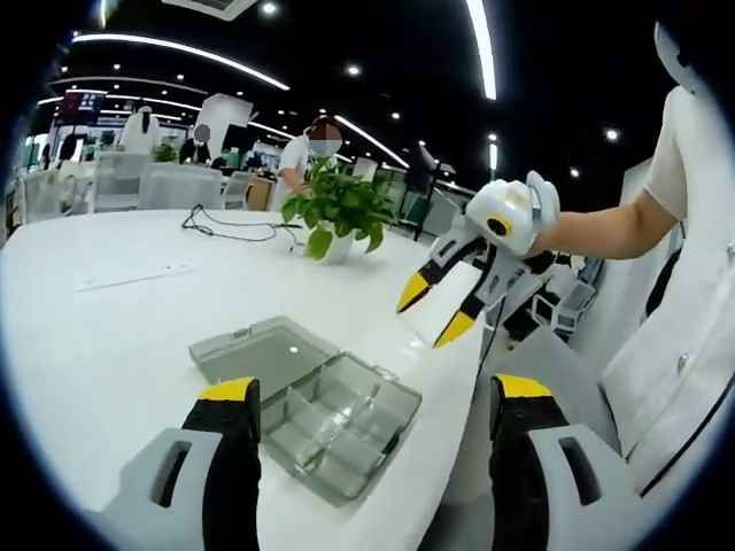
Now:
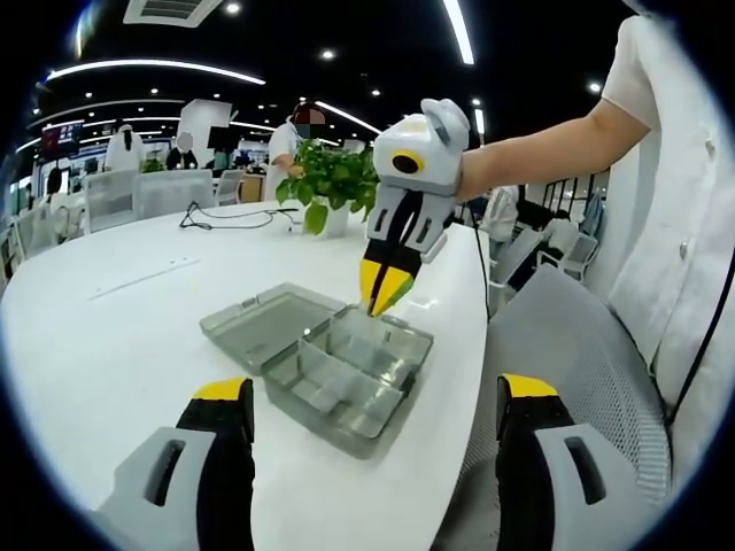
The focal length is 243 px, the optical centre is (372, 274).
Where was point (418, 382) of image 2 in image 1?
[400, 442]
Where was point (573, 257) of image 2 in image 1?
[569, 304]
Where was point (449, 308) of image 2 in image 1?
[441, 358]
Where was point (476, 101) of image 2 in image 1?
[492, 137]
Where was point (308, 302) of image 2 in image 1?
[300, 341]
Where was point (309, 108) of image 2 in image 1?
[326, 123]
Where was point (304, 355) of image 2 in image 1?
[292, 401]
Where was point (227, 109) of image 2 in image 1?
[248, 109]
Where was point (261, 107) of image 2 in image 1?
[281, 112]
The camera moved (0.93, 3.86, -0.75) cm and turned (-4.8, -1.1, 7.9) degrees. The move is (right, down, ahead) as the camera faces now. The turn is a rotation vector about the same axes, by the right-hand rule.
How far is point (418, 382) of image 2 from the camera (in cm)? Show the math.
Same point in image 1: (400, 442)
Lens distortion: too large to triangulate
Estimated depth ~ 26.1 cm
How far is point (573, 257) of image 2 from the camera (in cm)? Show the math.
Same point in image 1: (569, 304)
Lens distortion: too large to triangulate
Estimated depth ~ 176.5 cm
